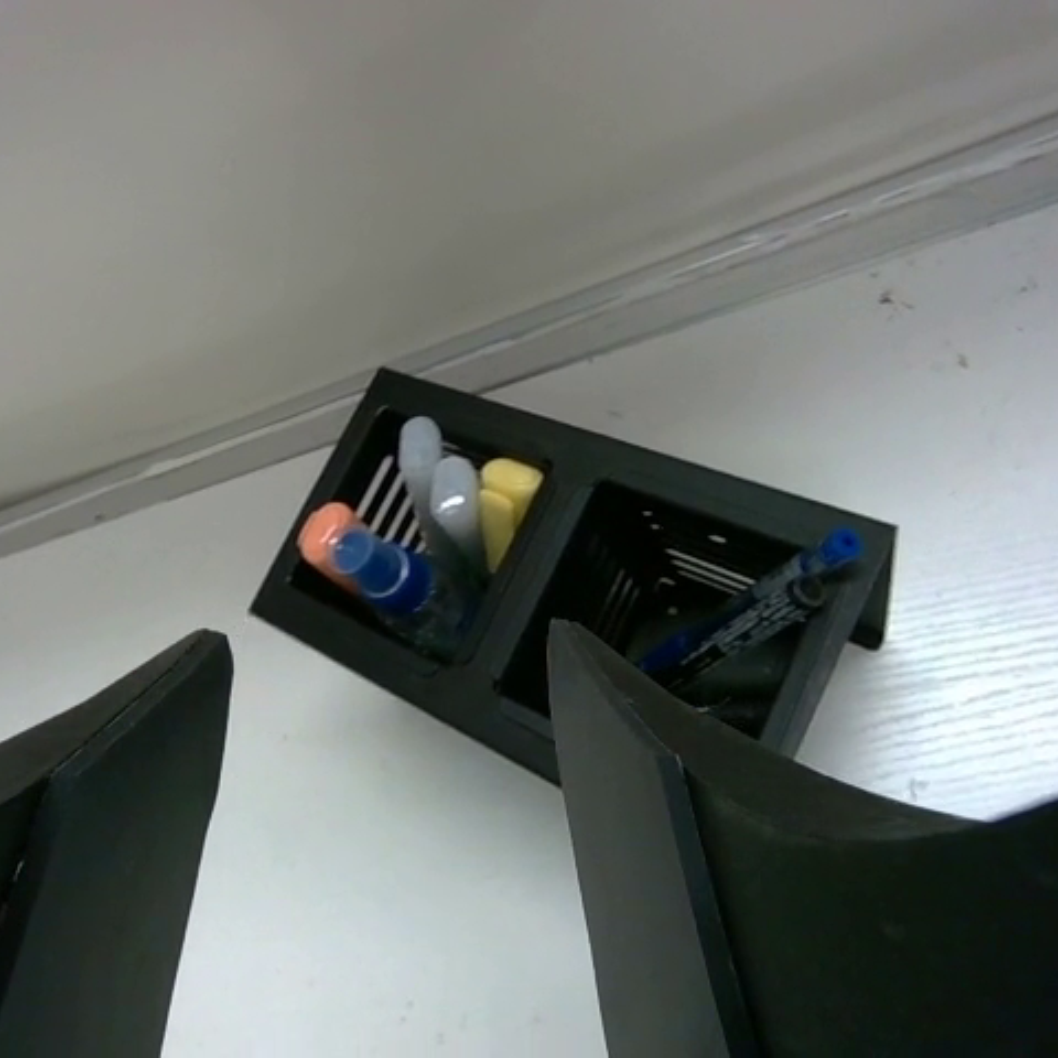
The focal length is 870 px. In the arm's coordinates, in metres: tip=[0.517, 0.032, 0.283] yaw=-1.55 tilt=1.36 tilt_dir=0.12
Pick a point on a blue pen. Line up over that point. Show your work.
Blue pen: pixel (783, 576)
Spot straight below the gripper: (675, 833)
Offset right in the picture ≈ 0.062 m
Offset up in the picture ≈ 0.048 m
Picture right, in the arm's axes = (cos(yaw), sin(yaw)) = (cos(-1.55), sin(-1.55)) = (0.021, -1.000)
Picture up, in the arm's axes = (-sin(yaw), cos(yaw)) = (1.000, 0.021)
Move = offset right × picture right + offset up × picture up = 0.062 × (0.021, -1.000) + 0.048 × (1.000, 0.021) = (0.049, -0.061) m
New position = tip + move = (0.517, 0.032) + (0.049, -0.061) = (0.566, -0.029) m
Length of the move = √(0.049² + (-0.061)²) = 0.078 m
Lined up to begin with (within 0.02 m)? 0.078 ≥ 0.02, so no
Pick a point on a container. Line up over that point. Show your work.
Container: pixel (386, 664)
Spot straight below the gripper: (675, 833)
Offset right in the picture ≈ -0.063 m
Offset up in the picture ≈ 0.041 m
Picture right, in the arm's axes = (cos(yaw), sin(yaw)) = (cos(-1.55), sin(-1.55)) = (0.021, -1.000)
Picture up, in the arm's axes = (-sin(yaw), cos(yaw)) = (1.000, 0.021)
Move = offset right × picture right + offset up × picture up = -0.063 × (0.021, -1.000) + 0.041 × (1.000, 0.021) = (0.040, 0.064) m
New position = tip + move = (0.517, 0.032) + (0.040, 0.064) = (0.557, 0.096) m
Length of the move = √(0.040² + 0.064²) = 0.075 m
Lined up to begin with (within 0.02 m)? 0.075 ≥ 0.02, so no
